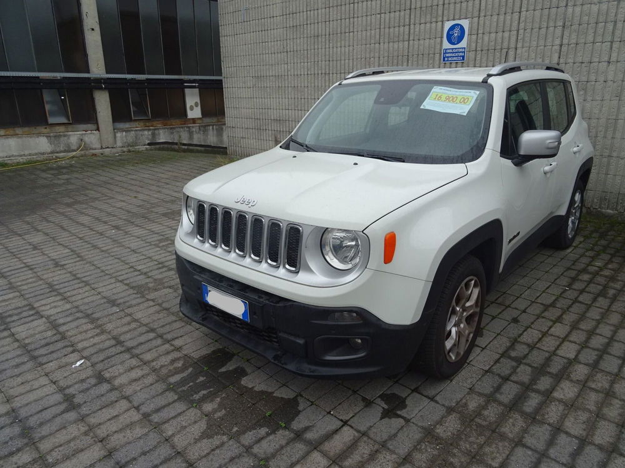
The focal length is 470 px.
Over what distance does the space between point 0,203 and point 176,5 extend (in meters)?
9.41

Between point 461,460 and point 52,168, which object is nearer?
point 461,460

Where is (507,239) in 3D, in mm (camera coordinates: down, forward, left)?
(42, 3330, -1383)

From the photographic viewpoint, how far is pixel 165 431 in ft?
8.75

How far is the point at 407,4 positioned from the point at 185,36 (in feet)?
32.6

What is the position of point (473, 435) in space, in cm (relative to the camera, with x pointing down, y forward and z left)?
(111, 259, -88)

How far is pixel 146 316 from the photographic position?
13.1 ft

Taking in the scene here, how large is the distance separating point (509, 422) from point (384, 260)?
4.07 feet

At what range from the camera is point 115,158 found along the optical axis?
12398 mm

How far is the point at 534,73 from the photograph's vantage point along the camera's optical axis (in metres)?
4.00

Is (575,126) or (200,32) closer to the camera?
(575,126)

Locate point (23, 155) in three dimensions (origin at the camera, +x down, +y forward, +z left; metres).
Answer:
(-1.99, 11.81, 7.26)

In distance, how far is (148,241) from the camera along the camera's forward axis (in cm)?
585

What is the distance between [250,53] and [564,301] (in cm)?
811

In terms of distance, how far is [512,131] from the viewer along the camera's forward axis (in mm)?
3436

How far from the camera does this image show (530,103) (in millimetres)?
3832

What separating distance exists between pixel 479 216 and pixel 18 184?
9.62m

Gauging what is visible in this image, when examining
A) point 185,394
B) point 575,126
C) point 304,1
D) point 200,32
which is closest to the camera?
point 185,394

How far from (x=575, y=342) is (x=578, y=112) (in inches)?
102

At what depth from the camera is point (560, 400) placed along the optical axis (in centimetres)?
287

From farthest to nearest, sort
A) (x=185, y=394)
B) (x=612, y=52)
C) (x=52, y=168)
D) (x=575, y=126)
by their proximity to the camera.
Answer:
1. (x=52, y=168)
2. (x=612, y=52)
3. (x=575, y=126)
4. (x=185, y=394)

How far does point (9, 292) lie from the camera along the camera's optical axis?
4527 mm

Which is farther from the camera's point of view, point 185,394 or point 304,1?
point 304,1
